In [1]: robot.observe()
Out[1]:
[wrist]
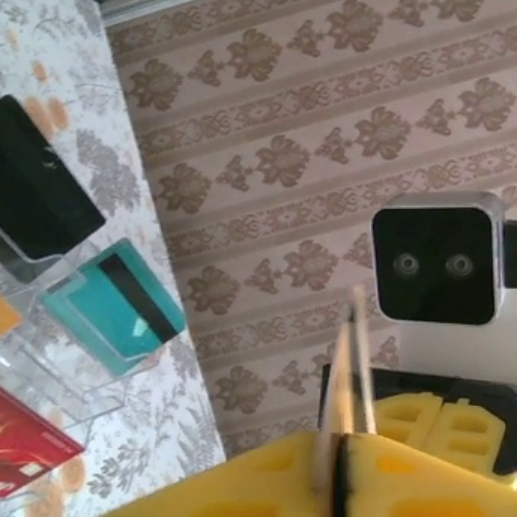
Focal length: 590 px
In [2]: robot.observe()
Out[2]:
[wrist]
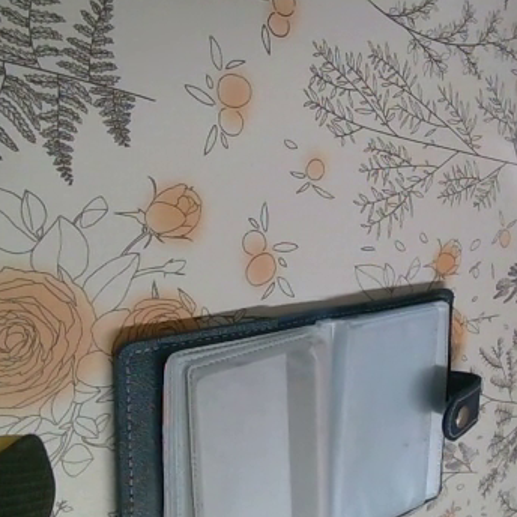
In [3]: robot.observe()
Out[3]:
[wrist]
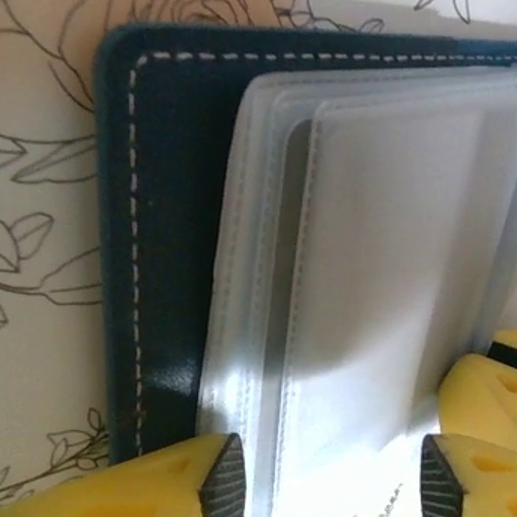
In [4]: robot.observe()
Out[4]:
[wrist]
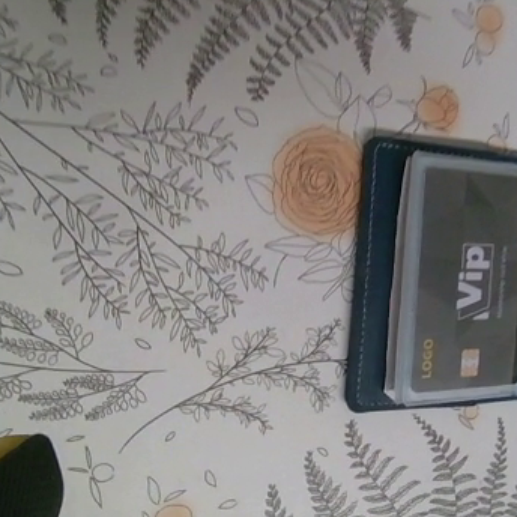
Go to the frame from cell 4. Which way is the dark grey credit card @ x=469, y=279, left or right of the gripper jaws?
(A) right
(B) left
A
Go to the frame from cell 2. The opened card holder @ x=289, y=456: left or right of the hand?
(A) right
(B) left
B
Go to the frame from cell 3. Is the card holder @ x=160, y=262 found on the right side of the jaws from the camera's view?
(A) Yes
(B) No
B
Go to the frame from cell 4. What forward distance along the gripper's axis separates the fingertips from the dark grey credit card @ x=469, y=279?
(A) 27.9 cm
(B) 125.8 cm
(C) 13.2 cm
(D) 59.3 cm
C
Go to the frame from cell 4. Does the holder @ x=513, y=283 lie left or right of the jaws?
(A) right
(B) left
A
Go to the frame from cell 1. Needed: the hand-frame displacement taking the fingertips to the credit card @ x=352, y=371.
0.4 cm to the right / 0.4 cm up / 1.7 cm forward
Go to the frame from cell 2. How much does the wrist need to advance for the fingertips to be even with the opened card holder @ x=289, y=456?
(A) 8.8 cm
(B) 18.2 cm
A
